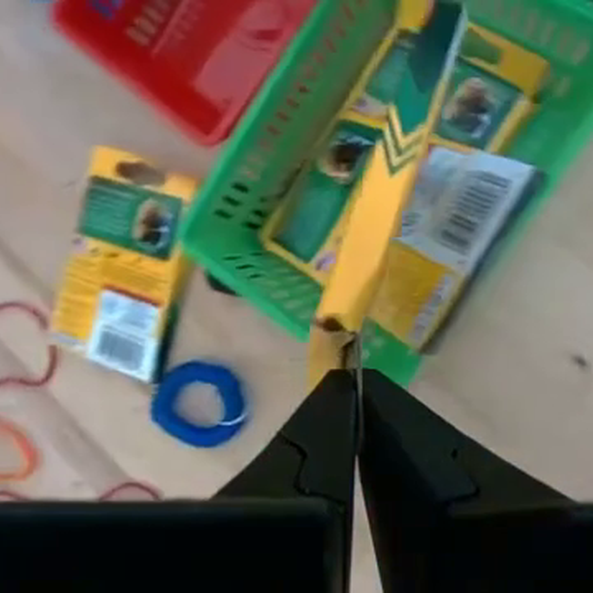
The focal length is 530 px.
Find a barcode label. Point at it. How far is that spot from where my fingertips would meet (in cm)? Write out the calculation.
Where the fingertips would meet: at (350, 389), depth ≈ 10.9 cm
Barcode label: at (122, 345), depth ≈ 29.0 cm
Forward = object depth - fingertip depth = 29.0 - 10.9 = 18.1 cm
Right of the fingertips ≈ -10.7 cm
Down from the fingertips ≈ 0.7 cm
Total distance = √(forward² + right² + down²) = √(18.1² + (-10.7)² + 0.7²) = 21.0 cm
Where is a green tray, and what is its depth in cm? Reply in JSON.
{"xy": [590, 43], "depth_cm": 17.7}
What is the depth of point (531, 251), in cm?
23.5
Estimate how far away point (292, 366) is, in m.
0.271
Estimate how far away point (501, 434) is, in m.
0.239
